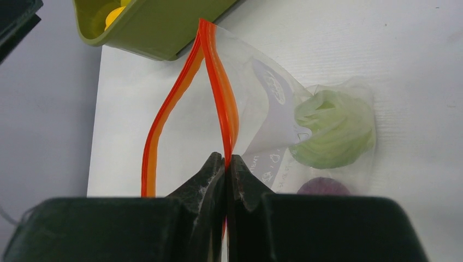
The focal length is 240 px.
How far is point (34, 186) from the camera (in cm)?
59.5
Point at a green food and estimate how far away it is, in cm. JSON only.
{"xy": [334, 114], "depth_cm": 31.7}
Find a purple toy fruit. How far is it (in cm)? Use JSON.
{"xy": [320, 185], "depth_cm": 33.2}
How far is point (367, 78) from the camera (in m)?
0.314
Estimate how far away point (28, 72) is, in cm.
57.9
